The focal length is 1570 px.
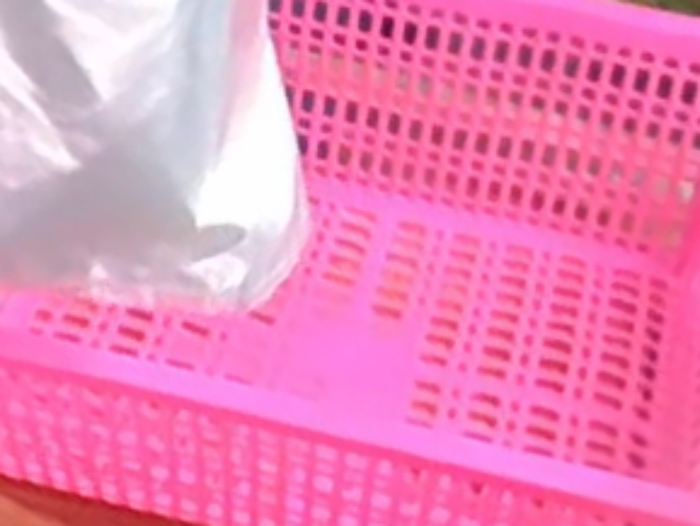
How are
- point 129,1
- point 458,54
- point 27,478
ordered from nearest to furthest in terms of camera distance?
point 129,1
point 27,478
point 458,54

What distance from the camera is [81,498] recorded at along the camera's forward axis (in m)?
0.869

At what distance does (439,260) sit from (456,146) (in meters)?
0.076

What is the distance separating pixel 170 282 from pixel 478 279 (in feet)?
1.642

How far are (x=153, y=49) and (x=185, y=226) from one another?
68 millimetres

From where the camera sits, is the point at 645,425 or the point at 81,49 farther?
the point at 645,425

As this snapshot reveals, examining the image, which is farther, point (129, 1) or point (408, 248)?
point (408, 248)

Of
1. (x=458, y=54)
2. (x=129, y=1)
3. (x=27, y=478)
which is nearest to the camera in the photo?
(x=129, y=1)

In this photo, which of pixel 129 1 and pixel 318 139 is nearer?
pixel 129 1

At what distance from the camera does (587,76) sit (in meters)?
0.969

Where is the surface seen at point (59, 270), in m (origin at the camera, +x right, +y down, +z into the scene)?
(-0.102, 0.003, 0.544)

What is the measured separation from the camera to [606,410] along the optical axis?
0.941 m

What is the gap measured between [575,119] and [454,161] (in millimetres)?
86

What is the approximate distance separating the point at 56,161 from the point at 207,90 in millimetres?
58

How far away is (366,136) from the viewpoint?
1033mm

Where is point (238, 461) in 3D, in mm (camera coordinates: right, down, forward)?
(-58, 103, 816)

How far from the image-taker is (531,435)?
0.930 m

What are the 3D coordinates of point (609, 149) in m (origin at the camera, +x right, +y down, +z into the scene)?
(0.166, -0.073, 1.005)

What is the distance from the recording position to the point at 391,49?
996 mm

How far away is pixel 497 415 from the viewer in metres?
0.936

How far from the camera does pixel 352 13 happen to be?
985 mm

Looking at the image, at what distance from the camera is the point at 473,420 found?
0.929m

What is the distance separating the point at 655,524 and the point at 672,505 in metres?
0.020
